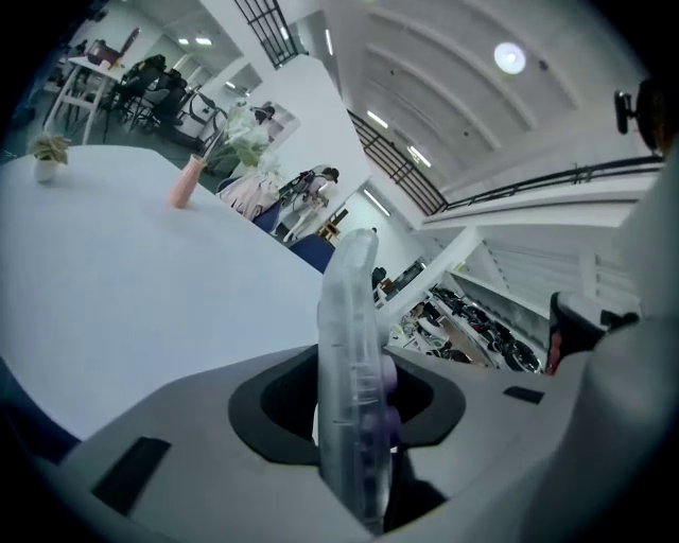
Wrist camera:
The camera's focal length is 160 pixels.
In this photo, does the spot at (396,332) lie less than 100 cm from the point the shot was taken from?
No

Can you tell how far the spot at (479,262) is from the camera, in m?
2.715

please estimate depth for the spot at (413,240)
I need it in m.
5.201

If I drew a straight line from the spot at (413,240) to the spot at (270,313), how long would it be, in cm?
564.1

